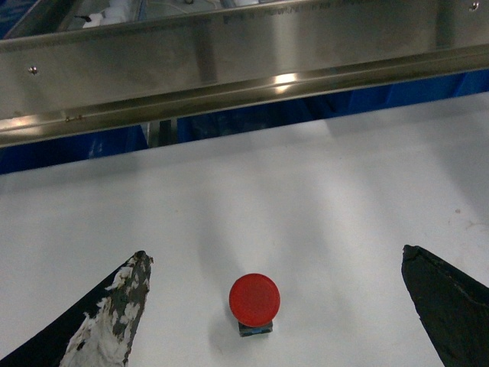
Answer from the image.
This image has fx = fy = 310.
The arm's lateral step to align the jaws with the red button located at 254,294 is 0.3 inches to the left.
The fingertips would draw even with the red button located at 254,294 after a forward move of 3.2 inches.
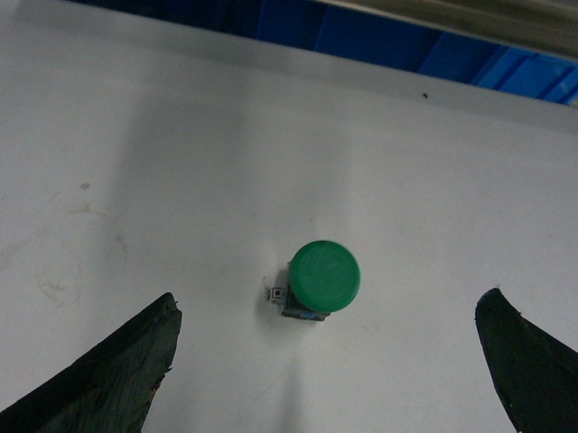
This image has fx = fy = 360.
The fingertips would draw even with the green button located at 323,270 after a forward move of 2.9 inches.
